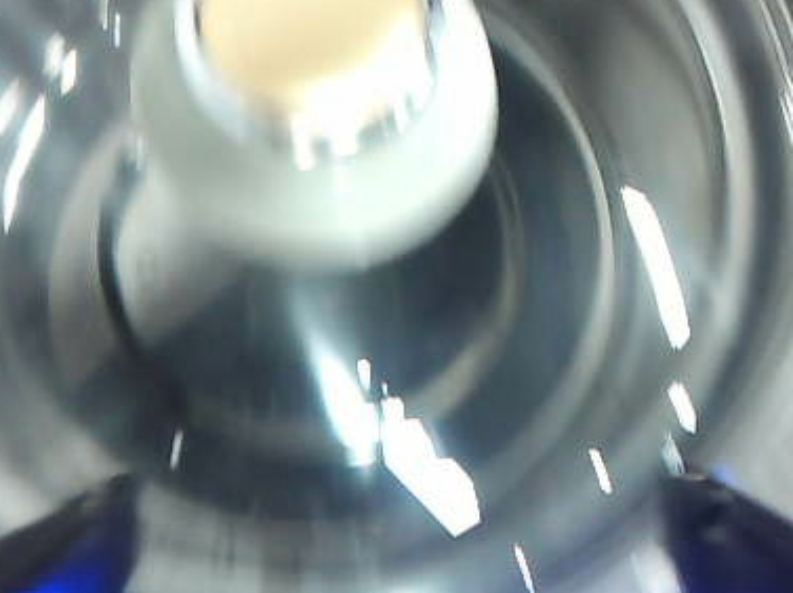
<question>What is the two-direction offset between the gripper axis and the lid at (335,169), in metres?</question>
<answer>0.013 left, 0.034 up</answer>
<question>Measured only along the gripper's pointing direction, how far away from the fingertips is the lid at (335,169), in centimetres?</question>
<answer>5.6</answer>
